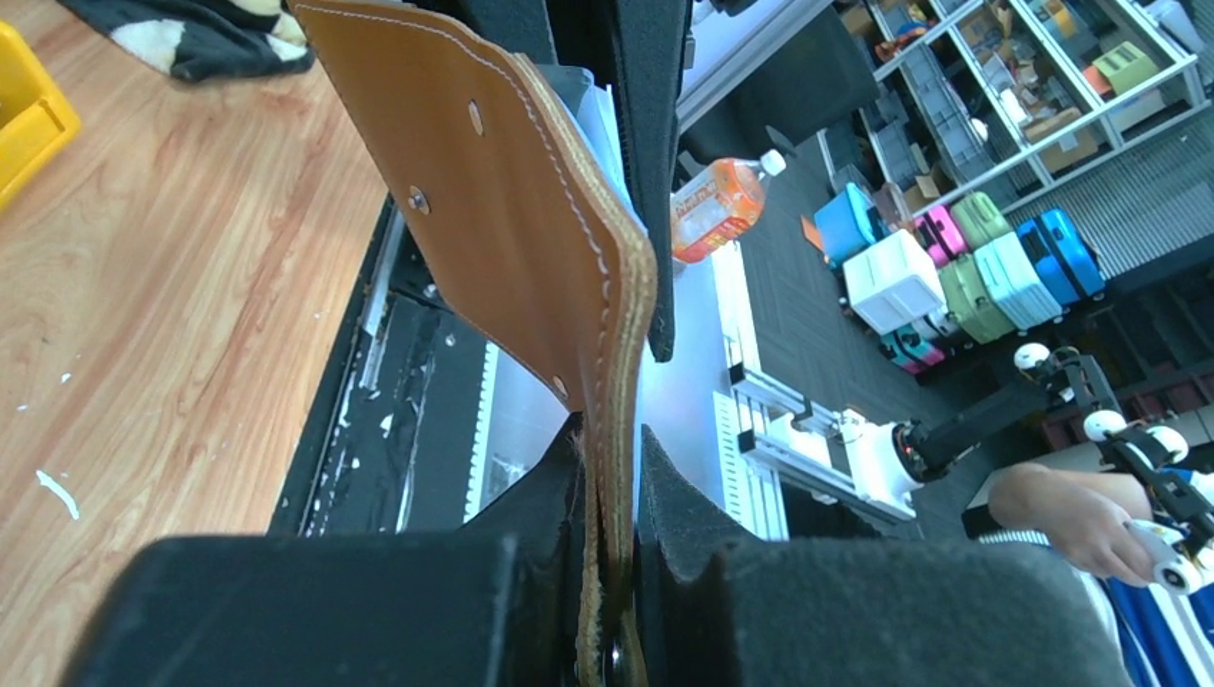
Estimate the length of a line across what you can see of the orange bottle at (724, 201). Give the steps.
Physical span ≈ 10.7 cm
Edges: (703, 169), (744, 231)
Apparent span = sqrt((744 - 703)^2 + (231 - 169)^2) = 74 px
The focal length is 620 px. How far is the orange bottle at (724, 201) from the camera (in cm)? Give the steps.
Depth = focal length * physical span / apparent span = 620 * 10.7 / 74 = 89.6 cm
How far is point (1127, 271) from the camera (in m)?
3.517
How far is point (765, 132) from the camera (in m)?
2.459
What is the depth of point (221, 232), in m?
0.475
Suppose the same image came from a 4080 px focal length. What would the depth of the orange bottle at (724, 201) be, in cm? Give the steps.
Depth = focal length * physical span / apparent span = 4080 * 10.7 / 74 = 589.9 cm
